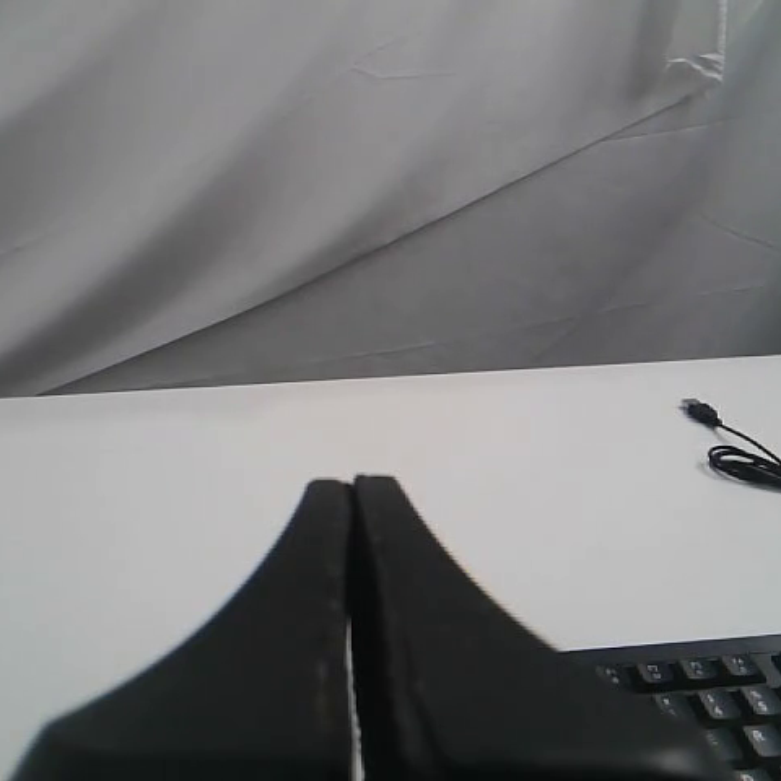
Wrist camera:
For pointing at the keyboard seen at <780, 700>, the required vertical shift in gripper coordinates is down.
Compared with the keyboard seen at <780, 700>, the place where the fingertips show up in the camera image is higher.
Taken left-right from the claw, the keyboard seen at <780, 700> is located 12 centimetres to the right.
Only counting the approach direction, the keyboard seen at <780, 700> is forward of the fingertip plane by 8 centimetres.
